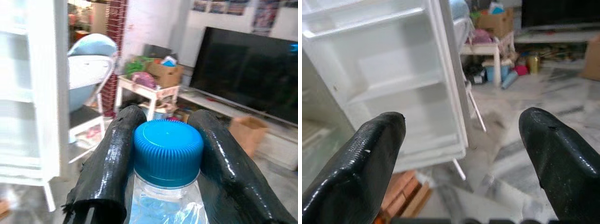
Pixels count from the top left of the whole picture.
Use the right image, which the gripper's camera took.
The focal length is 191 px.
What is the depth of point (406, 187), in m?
0.889
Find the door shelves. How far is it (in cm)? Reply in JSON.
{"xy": [402, 84], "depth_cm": 62.8}
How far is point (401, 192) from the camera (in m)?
0.869
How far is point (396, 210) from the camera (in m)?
0.854
